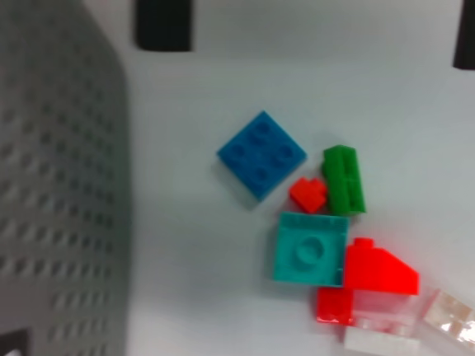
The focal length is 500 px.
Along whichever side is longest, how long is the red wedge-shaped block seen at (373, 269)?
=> Probably 2.7 cm.
